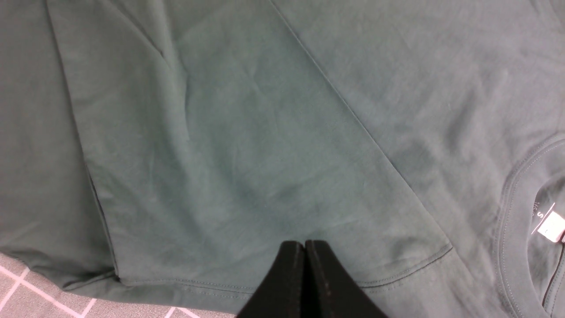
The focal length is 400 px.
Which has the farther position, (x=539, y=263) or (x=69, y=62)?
(x=539, y=263)

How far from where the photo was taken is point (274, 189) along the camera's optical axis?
0.976 ft

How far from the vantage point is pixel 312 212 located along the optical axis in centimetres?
30.0

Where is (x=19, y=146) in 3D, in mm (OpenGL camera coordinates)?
(-189, 14, -279)

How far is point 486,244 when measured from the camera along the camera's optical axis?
1.034ft

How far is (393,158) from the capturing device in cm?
31.2

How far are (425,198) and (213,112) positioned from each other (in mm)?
174

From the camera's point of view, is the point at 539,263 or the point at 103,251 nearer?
the point at 103,251

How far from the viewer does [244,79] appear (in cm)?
30.1

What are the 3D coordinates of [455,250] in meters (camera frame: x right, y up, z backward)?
(0.127, -0.065, -0.312)

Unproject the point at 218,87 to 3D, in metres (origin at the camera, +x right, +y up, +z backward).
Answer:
(-0.054, 0.059, -0.298)

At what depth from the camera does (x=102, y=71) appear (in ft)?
0.953

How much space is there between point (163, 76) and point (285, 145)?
10.3cm

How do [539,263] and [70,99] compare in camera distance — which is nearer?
[70,99]

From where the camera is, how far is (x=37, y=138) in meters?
0.282

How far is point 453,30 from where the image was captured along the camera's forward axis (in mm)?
328

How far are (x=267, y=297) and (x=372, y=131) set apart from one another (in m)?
0.244

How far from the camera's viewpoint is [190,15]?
299mm

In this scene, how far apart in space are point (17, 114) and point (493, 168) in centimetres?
35.6

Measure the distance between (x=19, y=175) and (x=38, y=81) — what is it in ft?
0.220

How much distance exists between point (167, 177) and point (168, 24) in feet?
0.373
